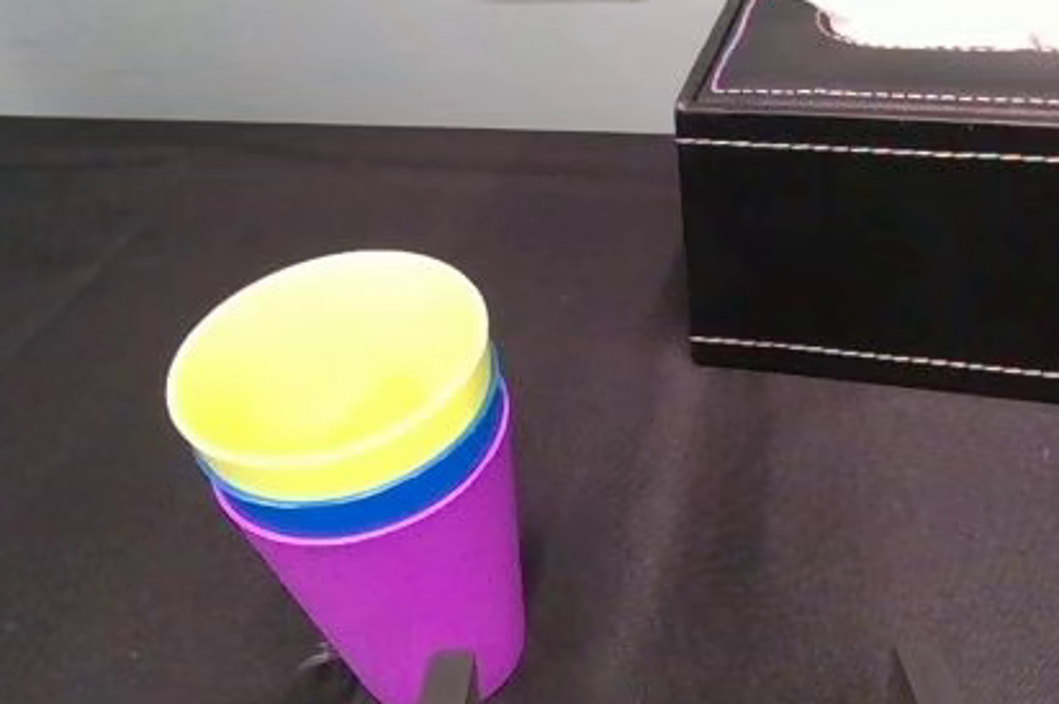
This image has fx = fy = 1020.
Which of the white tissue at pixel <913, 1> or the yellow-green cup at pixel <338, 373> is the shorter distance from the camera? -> yellow-green cup
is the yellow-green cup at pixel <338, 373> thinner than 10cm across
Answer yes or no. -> Yes
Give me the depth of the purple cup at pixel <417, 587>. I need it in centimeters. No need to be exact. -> 21
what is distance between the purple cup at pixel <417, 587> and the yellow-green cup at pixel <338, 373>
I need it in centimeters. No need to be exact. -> 5
